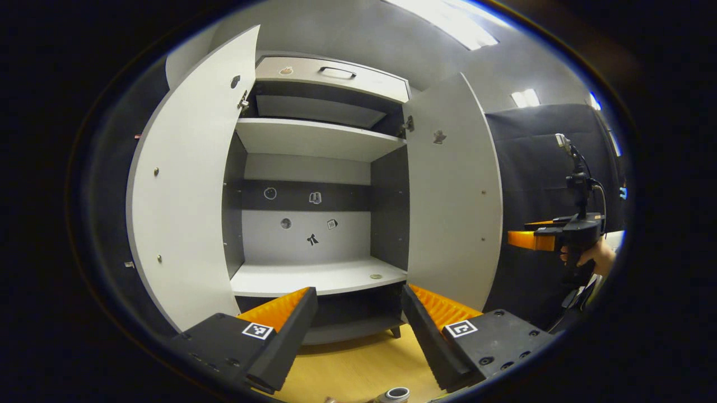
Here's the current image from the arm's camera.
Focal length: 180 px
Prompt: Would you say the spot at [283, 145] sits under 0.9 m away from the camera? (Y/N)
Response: Y

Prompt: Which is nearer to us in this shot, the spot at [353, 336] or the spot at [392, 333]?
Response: The spot at [353, 336]

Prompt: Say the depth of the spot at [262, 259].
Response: 0.559 m

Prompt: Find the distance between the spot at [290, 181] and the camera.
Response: 0.617 m

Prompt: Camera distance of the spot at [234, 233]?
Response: 0.428 m

